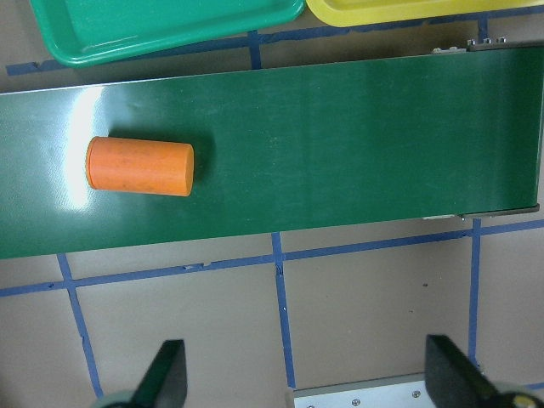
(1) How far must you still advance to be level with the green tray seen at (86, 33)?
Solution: Around 9.8 inches forward.
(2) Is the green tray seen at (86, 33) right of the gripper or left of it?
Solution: From what I can see, left.
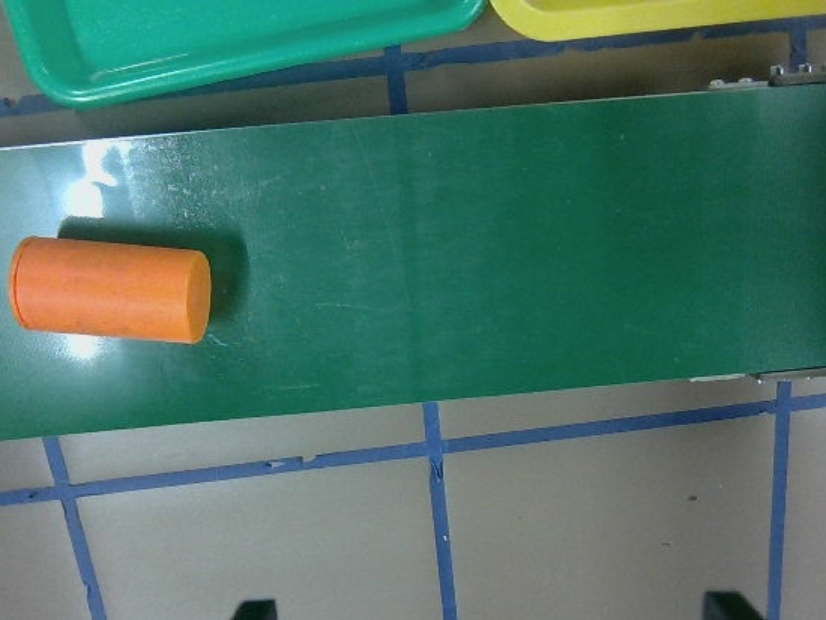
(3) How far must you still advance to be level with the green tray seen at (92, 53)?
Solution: Around 9.8 inches forward.
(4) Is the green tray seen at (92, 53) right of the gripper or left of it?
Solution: From what I can see, left.
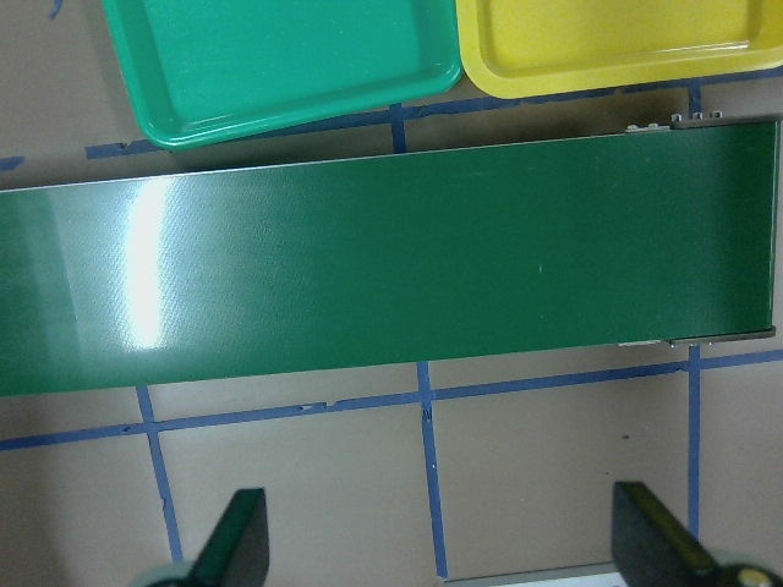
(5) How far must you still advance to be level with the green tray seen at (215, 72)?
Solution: Around 11.9 inches forward.
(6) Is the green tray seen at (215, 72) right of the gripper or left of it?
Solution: From what I can see, left.
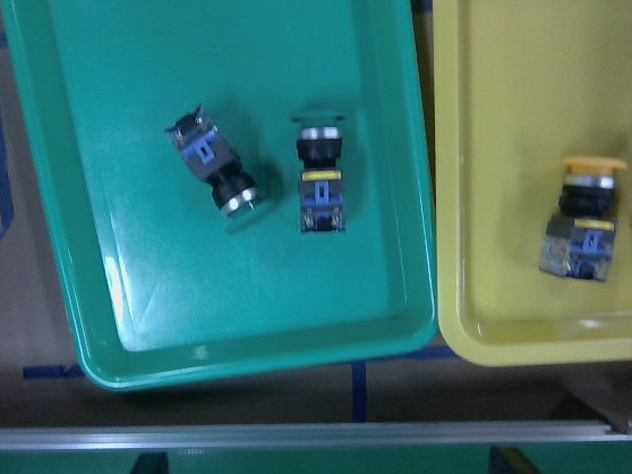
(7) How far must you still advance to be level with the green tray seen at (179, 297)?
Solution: Around 8.6 inches forward.
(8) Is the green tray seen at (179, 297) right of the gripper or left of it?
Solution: From what I can see, left.
